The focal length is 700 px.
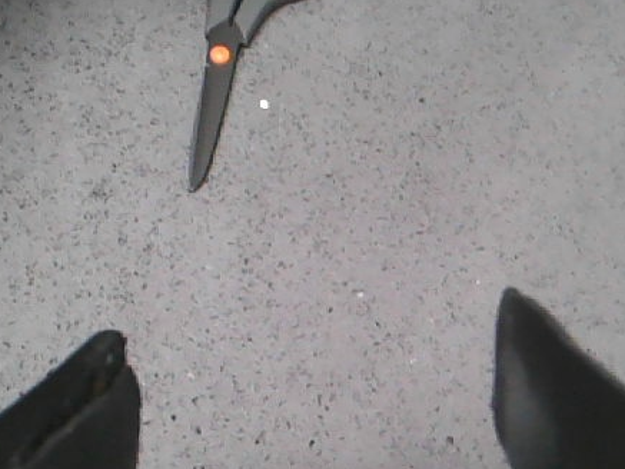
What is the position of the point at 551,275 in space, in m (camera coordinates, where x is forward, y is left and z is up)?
(0.316, -0.106, -0.018)

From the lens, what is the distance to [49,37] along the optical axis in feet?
1.145

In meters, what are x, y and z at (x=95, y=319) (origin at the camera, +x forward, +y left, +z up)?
(0.279, 0.085, -0.033)

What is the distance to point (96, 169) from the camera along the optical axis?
1.029 feet

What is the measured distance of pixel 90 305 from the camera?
0.281 m

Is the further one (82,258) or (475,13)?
(475,13)

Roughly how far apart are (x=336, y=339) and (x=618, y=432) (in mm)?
209

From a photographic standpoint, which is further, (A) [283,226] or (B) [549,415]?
(A) [283,226]

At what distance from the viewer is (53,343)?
272 millimetres

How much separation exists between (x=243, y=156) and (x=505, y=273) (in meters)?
0.130

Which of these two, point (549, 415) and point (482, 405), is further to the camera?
point (482, 405)

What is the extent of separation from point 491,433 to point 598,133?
174 mm

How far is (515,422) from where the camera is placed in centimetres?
11.0

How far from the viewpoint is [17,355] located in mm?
268

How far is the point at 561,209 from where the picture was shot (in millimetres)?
336

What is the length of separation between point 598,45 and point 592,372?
0.354m

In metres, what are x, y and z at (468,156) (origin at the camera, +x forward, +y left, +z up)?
(0.345, -0.077, 0.038)

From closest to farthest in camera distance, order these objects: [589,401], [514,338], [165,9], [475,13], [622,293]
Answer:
[589,401], [514,338], [622,293], [165,9], [475,13]

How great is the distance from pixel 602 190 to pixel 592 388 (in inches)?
10.96

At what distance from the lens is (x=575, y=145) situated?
358 mm

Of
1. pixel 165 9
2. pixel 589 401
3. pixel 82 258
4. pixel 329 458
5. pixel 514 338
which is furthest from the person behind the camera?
pixel 165 9

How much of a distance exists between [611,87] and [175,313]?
0.866 feet

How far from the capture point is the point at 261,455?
0.262 meters
